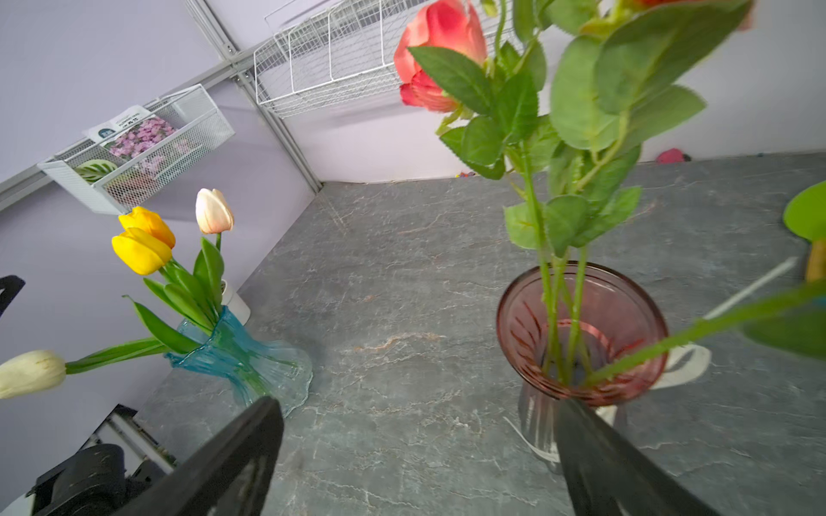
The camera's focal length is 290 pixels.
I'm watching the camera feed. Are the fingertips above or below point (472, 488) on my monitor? above
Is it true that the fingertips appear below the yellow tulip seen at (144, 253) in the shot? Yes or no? yes
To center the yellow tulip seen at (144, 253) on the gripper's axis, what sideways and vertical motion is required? left: 26.8 cm, down: 4.1 cm
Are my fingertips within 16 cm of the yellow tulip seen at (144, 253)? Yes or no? no
